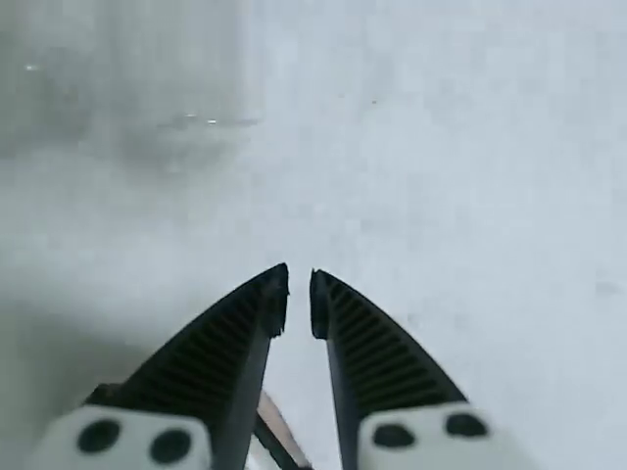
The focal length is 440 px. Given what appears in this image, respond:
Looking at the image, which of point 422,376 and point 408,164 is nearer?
point 422,376

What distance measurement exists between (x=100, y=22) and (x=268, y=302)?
0.140 metres

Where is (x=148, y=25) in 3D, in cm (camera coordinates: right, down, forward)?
(-7.1, -8.5, 17.9)

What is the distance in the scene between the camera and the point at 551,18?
19.1 cm

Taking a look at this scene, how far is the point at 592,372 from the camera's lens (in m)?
0.231

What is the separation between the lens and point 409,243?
205mm

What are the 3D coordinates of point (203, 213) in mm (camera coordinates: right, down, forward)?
(-54, -9, 195)

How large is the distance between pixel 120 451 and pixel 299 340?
0.145 m

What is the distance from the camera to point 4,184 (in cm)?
18.6

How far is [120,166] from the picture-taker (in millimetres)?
189

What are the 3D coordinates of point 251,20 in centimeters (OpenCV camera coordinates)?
(-3.0, -8.8, 18.2)

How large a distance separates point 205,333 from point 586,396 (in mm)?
220

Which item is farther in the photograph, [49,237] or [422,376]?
[49,237]

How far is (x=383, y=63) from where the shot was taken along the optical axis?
18.8cm

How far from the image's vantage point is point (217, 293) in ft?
0.662

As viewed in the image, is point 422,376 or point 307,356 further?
point 307,356

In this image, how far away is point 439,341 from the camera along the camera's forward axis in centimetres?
21.7

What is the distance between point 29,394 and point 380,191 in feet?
0.623

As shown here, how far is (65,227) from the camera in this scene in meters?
0.192

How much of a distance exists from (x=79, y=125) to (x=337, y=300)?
0.138 meters

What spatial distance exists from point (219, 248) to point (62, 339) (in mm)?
84
